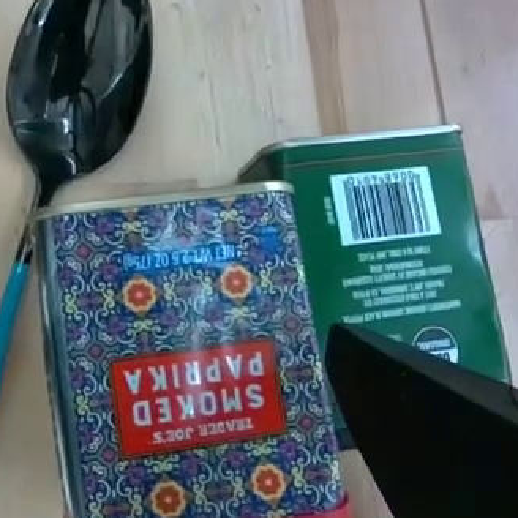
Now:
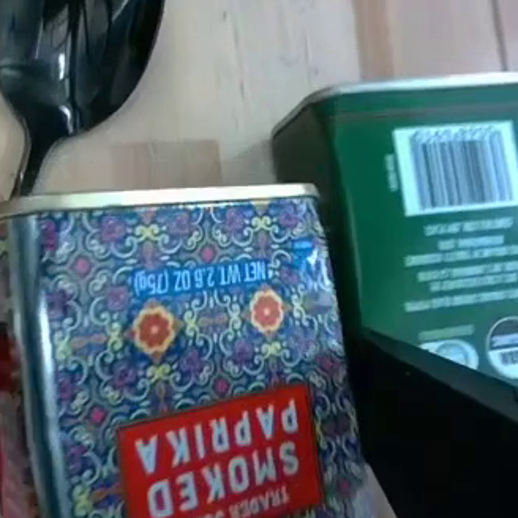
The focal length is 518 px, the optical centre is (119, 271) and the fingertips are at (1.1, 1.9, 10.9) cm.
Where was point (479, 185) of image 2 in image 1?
[401, 219]
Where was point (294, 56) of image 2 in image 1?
[261, 110]
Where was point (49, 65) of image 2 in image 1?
[55, 123]
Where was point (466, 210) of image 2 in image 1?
[391, 240]
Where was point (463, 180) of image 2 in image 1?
[388, 216]
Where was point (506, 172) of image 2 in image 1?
[423, 208]
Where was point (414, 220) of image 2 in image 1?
[349, 249]
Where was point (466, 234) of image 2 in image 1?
[392, 259]
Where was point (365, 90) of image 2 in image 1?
[306, 144]
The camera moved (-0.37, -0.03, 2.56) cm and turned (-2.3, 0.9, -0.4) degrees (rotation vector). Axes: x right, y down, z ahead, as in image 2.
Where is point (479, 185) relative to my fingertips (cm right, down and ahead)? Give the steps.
In image 1: (401, 219)
Lens distortion: small
With the camera's turn undone = (401, 219) rotated by (2.3, -0.9, 0.4) degrees = (392, 200)
Parallax in x = 392 - 479 = -87 px
Pixels from centre = 392 - 119 = 273 px
Depth = (focal length * move right - pixels from centre * move ahead) / parallax = (518 * (-0.37) - 273 * 2.56) / (-87) = (-191.66 - 698.88) / (-87) = -890.54 / (-87) = 10.2 cm
Right of the camera = (x - centre x) * depth / focal length = (479 - 119) * 10.2 / 518 = 7.1 cm
Down from the camera = (y - centre y) * depth / focal length = (185 - 271) * 10.2 / 518 = -1.7 cm
From the fingertips = (right, down, depth) - fingertips = (7.1, -1.7, 10.2) - (1.1, 1.9, 10.9) = (6.0, -3.6, -0.7) cm
Between the fingers? no
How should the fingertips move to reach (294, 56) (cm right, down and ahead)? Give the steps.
In image 1: (261, 110)
Lens distortion: small
With the camera's turn undone = (261, 110) rotated by (2.3, -0.9, 0.4) degrees = (255, 89)
Parallax in x = 255 - 294 = -39 px
Pixels from centre = 255 - 119 = 136 px
Depth = (focal length * move right - pixels from centre * move ahead) / parallax = (518 * (-0.37) - 136 * 2.56) / (-39) = (-191.66 - 348.16) / (-39) = -539.82 / (-39) = 13.8 cm
Right of the camera = (x - centre x) * depth / focal length = (294 - 119) * 13.8 / 518 = 4.7 cm
Down from the camera = (y - centre y) * depth / focal length = (56 - 271) * 13.8 / 518 = -5.7 cm
From the fingertips = (right, down, depth) - fingertips = (4.7, -5.7, 13.8) - (1.1, 1.9, 10.9) = (3.6, -7.6, 2.9) cm
Between the fingers? no
